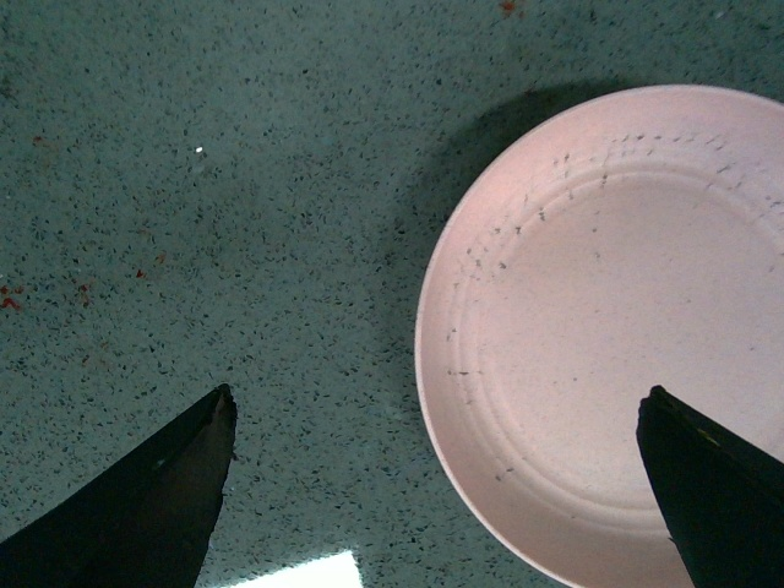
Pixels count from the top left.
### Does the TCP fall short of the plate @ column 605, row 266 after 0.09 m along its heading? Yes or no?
yes

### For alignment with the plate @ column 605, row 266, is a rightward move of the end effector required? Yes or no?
yes

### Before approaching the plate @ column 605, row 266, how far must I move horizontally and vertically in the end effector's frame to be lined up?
right 0.094 m, down 0.033 m

